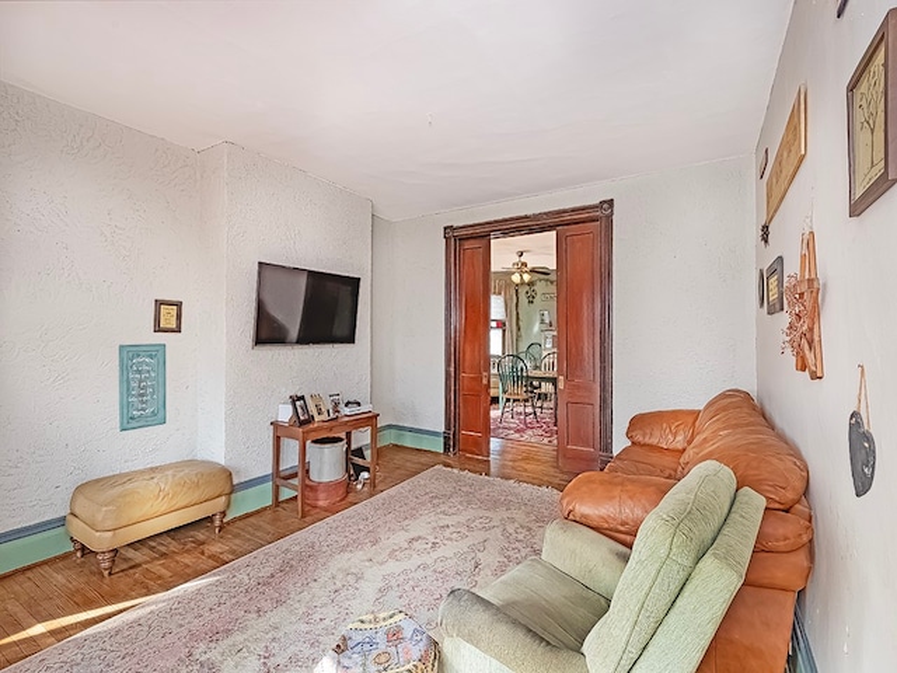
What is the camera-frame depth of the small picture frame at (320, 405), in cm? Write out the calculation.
Opposite edges: (316, 393), (324, 421)
True span parallel to the image plane ≈ 24.4 cm
Span in pixels = √((324 - 316)² + (421 - 393)²) = 29 px
Focal length ≈ 440 px
Distance = focal length · true span / span in pixels = 440 · 24.4 / 29 = 370.2 cm
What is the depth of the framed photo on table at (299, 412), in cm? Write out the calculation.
Opposite edges: (295, 394), (305, 424)
True span parallel to the image plane ≈ 26.0 cm
Span in pixels = √((305 - 295)² + (424 - 394)²) = 32 px
Distance = focal length · true span / span in pixels = 440 · 26.0 / 32 = 357.5 cm
